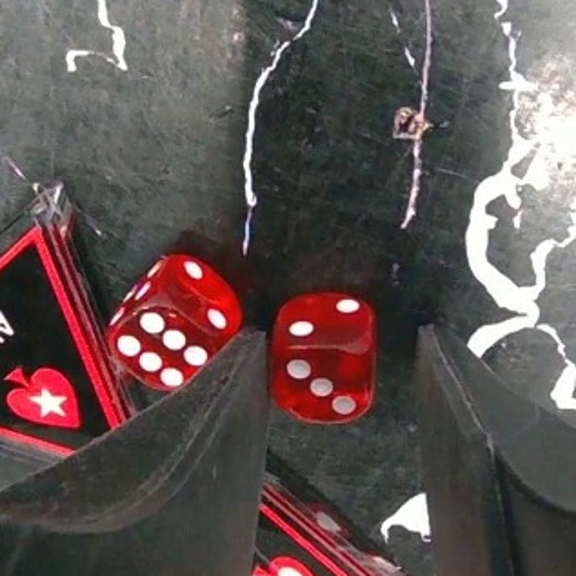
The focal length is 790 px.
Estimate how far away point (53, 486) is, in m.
0.074
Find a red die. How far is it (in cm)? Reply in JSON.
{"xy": [326, 322], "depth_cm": 14.3}
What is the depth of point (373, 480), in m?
0.170
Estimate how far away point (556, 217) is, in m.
0.139
